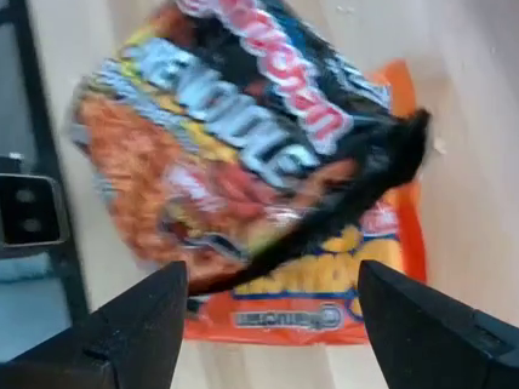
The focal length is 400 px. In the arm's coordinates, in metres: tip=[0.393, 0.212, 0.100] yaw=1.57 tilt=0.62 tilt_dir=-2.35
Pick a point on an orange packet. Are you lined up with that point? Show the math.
Orange packet: at (346, 301)
Where the gripper would land if it went straight down: (332, 271)
Gap right in the picture: about 0.005 m
Gap up in the picture: about -0.012 m
Picture right, in the arm's axes = (cos(yaw), sin(yaw)) = (cos(1.57), sin(1.57)) = (0.001, 1.000)
Picture up, in the arm's axes = (-sin(yaw), cos(yaw)) = (-1.000, 0.001)
Move = gap right * picture right + gap up * picture up = 0.005 * (0.001, 1.000) + (-0.012) * (-1.000, 0.001) = (0.012, 0.005) m
Goal = tip + move = (0.393, 0.212) + (0.012, 0.005) = (0.405, 0.217) m
Distance to move = sqrt(0.012^2 + 0.005^2) = 0.013 m
Lined up (within 0.02 m)? 0.013 < 0.02, so yes
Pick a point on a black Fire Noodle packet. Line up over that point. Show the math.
Black Fire Noodle packet: at (222, 132)
Where the gripper would land if it went straight down: (332, 271)
Gap right in the picture: about -0.028 m
Gap up in the picture: about 0.049 m
Picture right, in the arm's axes = (cos(yaw), sin(yaw)) = (cos(1.57), sin(1.57)) = (0.001, 1.000)
Picture up, in the arm's axes = (-sin(yaw), cos(yaw)) = (-1.000, 0.001)
Move = gap right * picture right + gap up * picture up = -0.028 * (0.001, 1.000) + 0.049 * (-1.000, 0.001) = (-0.049, -0.028) m
Goal = tip + move = (0.393, 0.212) + (-0.049, -0.028) = (0.344, 0.184) m
Distance to move = sqrt((-0.049)^2 + (-0.028)^2) = 0.056 m
Already lined up (within 0.02 m)? 0.056 >= 0.02, so no
